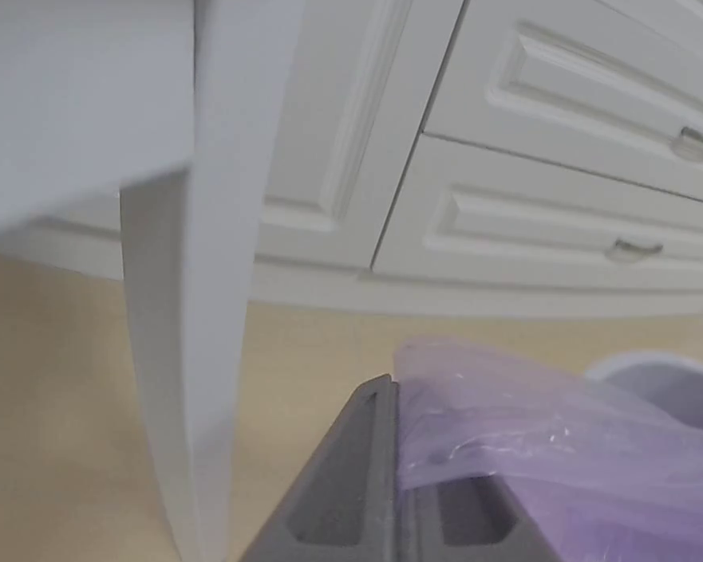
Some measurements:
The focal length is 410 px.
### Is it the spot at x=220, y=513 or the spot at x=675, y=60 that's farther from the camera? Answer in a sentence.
The spot at x=675, y=60 is the farther one.

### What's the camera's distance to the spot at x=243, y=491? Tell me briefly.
Depth: 35.7 centimeters.

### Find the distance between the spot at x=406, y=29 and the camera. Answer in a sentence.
It's about 30.7 centimeters away.

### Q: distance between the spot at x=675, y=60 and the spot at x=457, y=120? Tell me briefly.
Best guess: 28.3 centimeters.

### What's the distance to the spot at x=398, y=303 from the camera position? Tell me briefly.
55.2 centimeters, roughly.

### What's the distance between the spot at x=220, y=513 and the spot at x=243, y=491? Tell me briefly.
Roughly 15.9 centimeters.

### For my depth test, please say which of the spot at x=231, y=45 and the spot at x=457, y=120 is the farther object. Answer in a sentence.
The spot at x=457, y=120 is the farther one.

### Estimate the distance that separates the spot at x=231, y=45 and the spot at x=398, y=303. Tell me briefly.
Around 50.2 centimeters, point to point.

